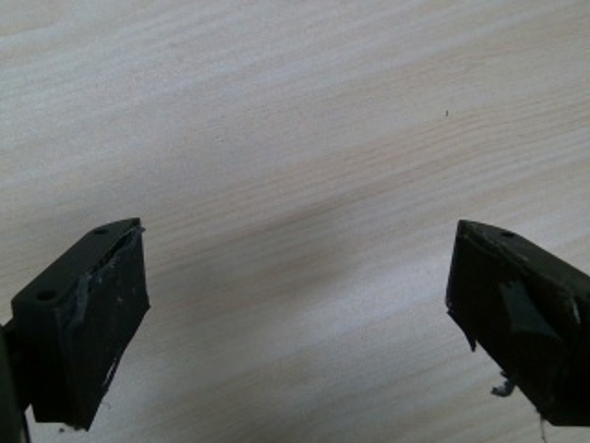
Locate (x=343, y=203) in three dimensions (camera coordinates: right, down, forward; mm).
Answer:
(16, -6, 139)

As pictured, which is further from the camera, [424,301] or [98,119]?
[424,301]

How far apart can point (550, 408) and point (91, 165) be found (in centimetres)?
12.9

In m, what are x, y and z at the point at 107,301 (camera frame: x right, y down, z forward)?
(-0.036, 0.015, 0.073)

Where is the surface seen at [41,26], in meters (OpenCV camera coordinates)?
(-0.080, -0.062, 0.120)

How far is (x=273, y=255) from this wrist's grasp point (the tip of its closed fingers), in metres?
0.021

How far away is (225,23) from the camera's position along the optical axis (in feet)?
0.439

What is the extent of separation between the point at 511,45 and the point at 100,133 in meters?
0.153

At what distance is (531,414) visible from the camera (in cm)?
15.1

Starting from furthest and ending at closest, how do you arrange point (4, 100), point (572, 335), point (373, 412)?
point (373, 412), point (4, 100), point (572, 335)

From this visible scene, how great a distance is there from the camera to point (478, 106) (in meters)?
0.153

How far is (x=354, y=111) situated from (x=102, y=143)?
0.085m

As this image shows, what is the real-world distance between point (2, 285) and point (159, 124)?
69 mm

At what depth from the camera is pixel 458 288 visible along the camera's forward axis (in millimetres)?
98

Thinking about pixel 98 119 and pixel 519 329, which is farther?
pixel 98 119

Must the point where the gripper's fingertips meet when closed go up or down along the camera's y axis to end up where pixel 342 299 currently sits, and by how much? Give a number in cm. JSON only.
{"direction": "down", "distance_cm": 1.9}

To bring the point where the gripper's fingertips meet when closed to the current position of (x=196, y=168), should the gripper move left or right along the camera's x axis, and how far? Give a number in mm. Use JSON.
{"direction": "left", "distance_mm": 33}

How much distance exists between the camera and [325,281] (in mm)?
136

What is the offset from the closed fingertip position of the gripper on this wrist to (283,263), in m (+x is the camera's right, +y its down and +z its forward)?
(-0.005, 0.006, 0.020)

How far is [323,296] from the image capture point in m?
0.136

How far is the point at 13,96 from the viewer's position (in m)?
0.117

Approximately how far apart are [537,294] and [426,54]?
106mm

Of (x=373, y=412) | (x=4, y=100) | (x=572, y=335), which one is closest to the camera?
(x=572, y=335)

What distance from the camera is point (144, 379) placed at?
0.121 m

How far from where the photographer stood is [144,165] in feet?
0.411

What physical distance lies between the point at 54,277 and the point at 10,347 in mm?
13

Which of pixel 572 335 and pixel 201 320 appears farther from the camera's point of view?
pixel 201 320
